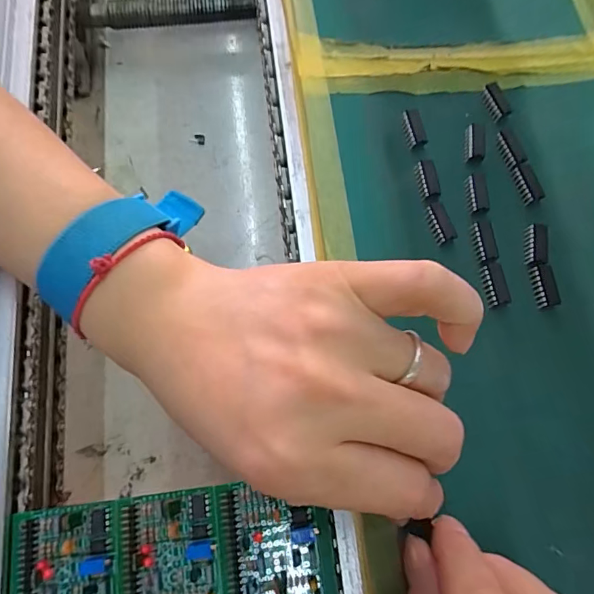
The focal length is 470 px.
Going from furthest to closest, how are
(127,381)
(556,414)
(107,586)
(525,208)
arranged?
1. (127,381)
2. (525,208)
3. (556,414)
4. (107,586)

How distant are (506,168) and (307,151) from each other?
0.10 metres

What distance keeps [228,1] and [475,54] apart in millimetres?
208

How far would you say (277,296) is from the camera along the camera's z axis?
0.15m

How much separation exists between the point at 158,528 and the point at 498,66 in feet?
0.92

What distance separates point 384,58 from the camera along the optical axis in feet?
0.81

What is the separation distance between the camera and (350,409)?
0.13 meters

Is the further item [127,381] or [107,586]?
[127,381]

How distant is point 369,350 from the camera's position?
0.14 metres

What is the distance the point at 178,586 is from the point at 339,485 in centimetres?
10.3

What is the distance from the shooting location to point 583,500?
0.20 meters

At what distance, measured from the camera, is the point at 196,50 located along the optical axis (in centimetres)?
41.2

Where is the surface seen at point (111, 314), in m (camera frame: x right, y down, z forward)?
(-0.065, 0.006, 0.165)

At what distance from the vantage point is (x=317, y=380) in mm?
126

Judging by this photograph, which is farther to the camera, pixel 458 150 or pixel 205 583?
pixel 458 150

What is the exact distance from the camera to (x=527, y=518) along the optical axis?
19.7cm

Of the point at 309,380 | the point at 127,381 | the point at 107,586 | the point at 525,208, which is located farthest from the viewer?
the point at 127,381

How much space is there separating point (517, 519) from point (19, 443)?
0.706 feet

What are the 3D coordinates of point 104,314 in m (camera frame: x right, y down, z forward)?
(-0.068, 0.006, 0.166)

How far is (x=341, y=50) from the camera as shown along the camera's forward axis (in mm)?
246

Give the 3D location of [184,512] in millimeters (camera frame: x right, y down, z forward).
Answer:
(-46, 88, 192)

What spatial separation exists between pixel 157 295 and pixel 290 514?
0.342 ft

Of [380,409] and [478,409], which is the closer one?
[380,409]
